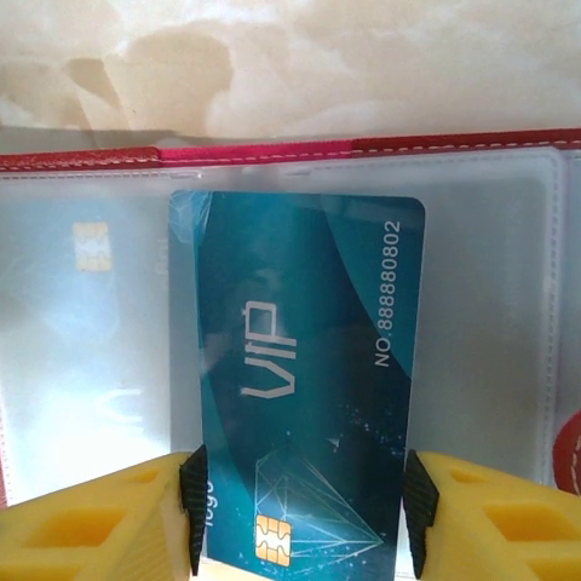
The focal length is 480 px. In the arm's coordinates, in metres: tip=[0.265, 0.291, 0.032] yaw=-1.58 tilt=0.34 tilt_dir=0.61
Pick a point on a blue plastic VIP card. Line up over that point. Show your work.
Blue plastic VIP card: pixel (301, 351)
Where the gripper would land: (310, 460)
Offset right in the picture ≈ -0.001 m
Offset up in the picture ≈ 0.024 m
Picture right, in the arm's axes = (cos(yaw), sin(yaw)) = (cos(-1.58), sin(-1.58)) = (-0.009, -1.000)
Picture up, in the arm's axes = (-sin(yaw), cos(yaw)) = (1.000, -0.009)
Move = offset right × picture right + offset up × picture up = -0.001 × (-0.009, -1.000) + 0.024 × (1.000, -0.009) = (0.024, 0.001) m
Goal = tip + move = (0.265, 0.291) + (0.024, 0.001) = (0.289, 0.292) m
Length of the move = √(0.024² + 0.001²) = 0.024 m
Lined up before the move (within 0.02 m)? 0.024 ≥ 0.02, so no
